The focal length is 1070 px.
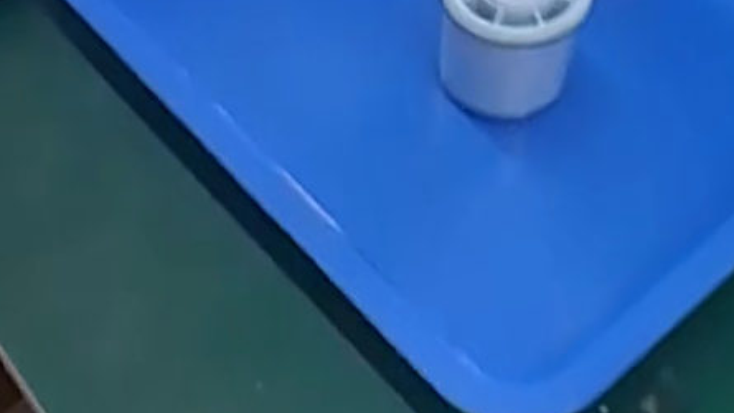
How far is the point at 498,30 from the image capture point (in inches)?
16.05

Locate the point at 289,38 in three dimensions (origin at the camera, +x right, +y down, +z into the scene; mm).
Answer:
(-51, -110, 700)

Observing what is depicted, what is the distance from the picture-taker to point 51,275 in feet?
1.46

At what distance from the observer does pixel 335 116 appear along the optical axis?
2.476ft

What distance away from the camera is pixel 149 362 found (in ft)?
1.35

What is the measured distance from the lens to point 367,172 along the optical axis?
0.78m

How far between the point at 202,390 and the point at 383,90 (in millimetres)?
389

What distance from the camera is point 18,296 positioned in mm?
438

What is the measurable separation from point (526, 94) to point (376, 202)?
1.184ft

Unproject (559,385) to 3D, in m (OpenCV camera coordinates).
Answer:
(0.064, 0.059, 0.362)

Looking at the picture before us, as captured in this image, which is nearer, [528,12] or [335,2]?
[528,12]

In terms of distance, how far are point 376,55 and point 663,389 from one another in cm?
39.9

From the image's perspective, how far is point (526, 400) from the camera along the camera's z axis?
36.3 centimetres

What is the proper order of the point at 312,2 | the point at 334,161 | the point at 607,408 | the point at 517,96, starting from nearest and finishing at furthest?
the point at 607,408 < the point at 517,96 < the point at 312,2 < the point at 334,161

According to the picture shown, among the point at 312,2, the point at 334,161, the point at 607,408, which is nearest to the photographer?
the point at 607,408

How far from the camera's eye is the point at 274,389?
15.88 inches

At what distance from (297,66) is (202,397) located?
0.36 metres

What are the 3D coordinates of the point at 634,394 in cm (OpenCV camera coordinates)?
(9.4, 6.6, 38.6)

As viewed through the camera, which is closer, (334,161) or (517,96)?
(517,96)

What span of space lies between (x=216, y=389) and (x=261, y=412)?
1.9 cm

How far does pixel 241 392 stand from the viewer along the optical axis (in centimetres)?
40.3

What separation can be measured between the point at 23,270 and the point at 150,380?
0.271 ft

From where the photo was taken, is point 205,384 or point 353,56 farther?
point 353,56
